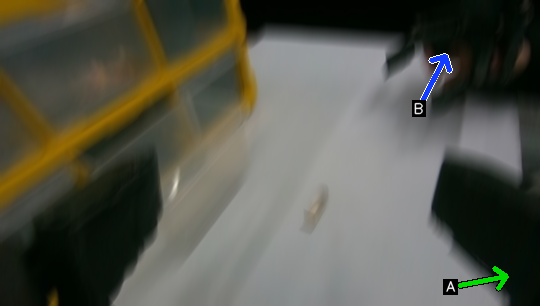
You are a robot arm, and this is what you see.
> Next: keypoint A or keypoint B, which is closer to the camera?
Keypoint A.
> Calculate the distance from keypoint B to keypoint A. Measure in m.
0.371 m.
